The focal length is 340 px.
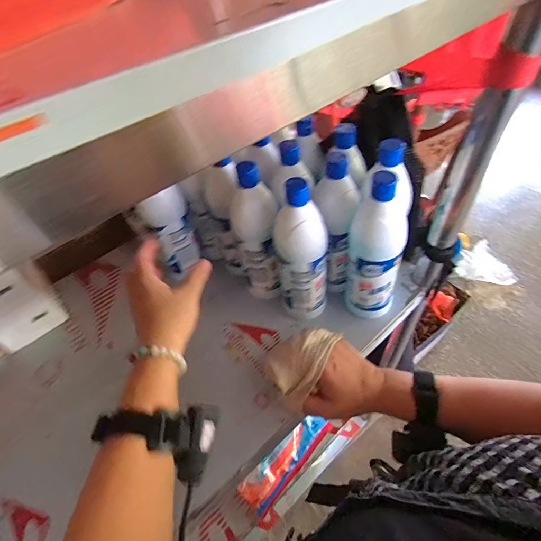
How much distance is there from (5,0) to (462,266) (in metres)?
2.100

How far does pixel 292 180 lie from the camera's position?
38.4cm

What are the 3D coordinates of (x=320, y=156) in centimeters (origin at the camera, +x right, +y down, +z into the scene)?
(7.4, -16.6, 48.4)

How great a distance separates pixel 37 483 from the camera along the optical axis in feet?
1.334

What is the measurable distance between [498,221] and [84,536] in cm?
267.3

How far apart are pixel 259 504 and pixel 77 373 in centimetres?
47.0

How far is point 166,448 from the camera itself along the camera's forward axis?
0.299 m

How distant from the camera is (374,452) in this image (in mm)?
1341

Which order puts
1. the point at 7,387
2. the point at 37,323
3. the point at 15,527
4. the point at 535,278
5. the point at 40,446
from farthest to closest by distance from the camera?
the point at 535,278 > the point at 37,323 > the point at 7,387 > the point at 40,446 > the point at 15,527

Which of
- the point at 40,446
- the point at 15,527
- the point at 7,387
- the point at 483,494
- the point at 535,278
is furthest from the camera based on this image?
the point at 535,278

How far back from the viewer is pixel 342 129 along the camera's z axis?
43.9 centimetres

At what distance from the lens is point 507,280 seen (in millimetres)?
1854

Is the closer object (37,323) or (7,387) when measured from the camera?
(7,387)

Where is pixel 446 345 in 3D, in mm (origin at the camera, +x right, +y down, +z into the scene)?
(851, 358, 1604)

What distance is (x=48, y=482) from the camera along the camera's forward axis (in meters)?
0.406

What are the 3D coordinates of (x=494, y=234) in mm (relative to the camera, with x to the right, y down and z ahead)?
(1481, -243, 2179)

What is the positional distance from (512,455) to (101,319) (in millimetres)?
558

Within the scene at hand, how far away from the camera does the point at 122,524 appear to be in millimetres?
260

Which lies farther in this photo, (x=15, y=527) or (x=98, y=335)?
(x=98, y=335)

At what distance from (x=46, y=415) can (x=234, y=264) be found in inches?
13.01

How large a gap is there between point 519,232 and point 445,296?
1264 mm

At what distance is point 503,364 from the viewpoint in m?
1.555
